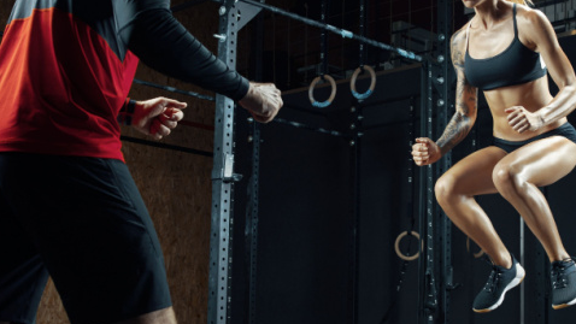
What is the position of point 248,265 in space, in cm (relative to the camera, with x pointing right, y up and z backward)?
(-25, -67, -574)

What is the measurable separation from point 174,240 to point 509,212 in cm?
293

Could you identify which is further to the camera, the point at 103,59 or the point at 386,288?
the point at 386,288

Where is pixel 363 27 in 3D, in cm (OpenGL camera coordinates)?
(49, 88, -563)

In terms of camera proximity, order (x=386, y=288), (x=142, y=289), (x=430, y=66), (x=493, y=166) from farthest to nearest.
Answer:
(x=386, y=288)
(x=430, y=66)
(x=493, y=166)
(x=142, y=289)

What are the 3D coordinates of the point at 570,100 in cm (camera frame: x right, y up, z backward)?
(126, 27, -386)

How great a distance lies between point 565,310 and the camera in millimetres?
5256

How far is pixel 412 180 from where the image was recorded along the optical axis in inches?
234

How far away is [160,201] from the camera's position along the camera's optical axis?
23.6 feet

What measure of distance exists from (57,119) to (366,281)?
511cm

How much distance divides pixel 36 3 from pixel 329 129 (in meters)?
5.46

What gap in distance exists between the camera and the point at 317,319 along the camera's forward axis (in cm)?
678

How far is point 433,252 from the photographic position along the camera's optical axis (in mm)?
4785

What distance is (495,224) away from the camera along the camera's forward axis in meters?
5.66

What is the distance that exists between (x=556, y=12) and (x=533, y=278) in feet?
7.47

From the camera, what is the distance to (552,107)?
3813 millimetres

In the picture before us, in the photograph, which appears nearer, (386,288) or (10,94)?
(10,94)

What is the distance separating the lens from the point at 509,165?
3.92 meters

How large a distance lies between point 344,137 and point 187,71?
5253 millimetres

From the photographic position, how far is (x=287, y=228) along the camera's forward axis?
710 cm

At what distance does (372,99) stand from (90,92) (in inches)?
205

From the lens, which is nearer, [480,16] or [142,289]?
[142,289]

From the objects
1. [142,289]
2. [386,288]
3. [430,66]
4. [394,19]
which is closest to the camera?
[142,289]
